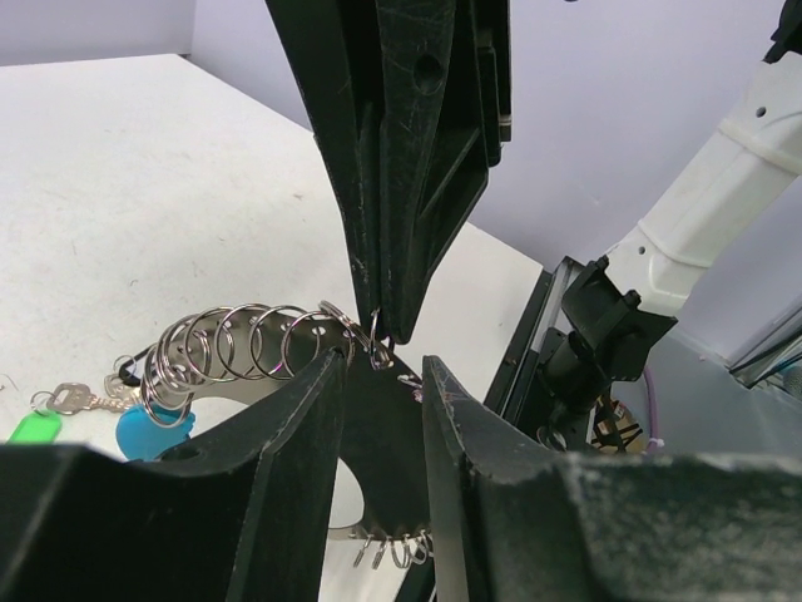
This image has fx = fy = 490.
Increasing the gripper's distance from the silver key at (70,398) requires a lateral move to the right.
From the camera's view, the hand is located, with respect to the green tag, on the right.
